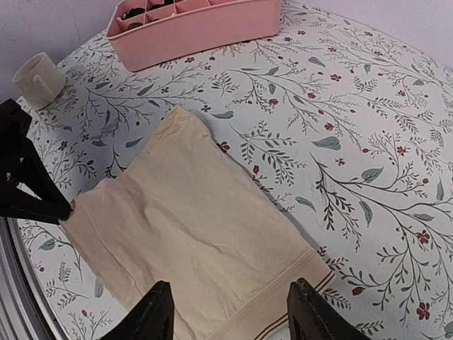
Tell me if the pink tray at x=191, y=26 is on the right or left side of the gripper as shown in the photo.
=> Left
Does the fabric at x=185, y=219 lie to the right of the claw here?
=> Nope
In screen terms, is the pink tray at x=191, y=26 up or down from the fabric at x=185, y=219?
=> Up
